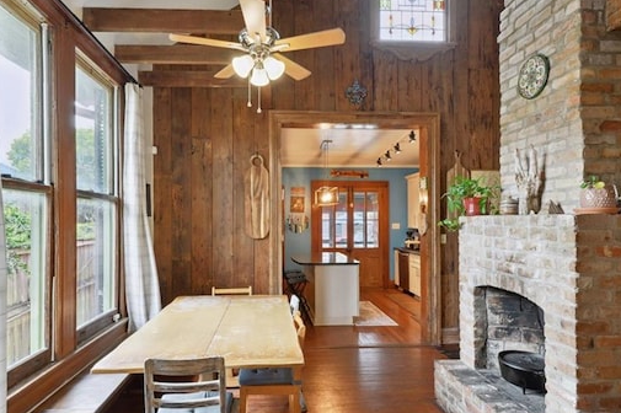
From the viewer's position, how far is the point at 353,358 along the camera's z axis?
13.5ft

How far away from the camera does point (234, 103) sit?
14.7ft

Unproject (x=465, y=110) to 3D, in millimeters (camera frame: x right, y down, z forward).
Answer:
(1774, -1108, 4691)

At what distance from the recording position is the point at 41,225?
8.02 feet

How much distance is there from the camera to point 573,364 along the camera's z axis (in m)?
2.16

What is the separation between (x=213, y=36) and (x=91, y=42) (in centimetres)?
153

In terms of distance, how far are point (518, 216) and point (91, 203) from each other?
3253 mm

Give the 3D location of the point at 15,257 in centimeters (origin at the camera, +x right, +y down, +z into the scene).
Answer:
(-171, 30, 221)

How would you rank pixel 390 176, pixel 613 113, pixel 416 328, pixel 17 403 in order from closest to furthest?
1. pixel 17 403
2. pixel 613 113
3. pixel 416 328
4. pixel 390 176

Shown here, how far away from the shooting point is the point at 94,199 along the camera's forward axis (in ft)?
10.6

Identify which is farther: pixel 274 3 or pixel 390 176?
pixel 390 176

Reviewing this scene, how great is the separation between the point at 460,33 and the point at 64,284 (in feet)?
15.4

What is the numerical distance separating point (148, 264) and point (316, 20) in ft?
10.5

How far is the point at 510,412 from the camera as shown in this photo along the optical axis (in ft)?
7.90

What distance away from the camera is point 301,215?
8054 mm

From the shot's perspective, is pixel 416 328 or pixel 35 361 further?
pixel 416 328

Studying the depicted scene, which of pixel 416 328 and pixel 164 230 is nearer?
pixel 164 230

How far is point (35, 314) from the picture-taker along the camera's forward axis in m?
2.39

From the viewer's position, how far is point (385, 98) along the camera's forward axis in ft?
15.0

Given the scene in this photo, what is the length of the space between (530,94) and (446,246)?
7.31 ft

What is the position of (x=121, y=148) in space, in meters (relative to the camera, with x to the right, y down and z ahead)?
(-1.84, -0.57, 3.77)

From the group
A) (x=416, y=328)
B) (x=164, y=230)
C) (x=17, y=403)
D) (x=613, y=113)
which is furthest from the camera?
(x=416, y=328)

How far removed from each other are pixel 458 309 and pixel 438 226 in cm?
98
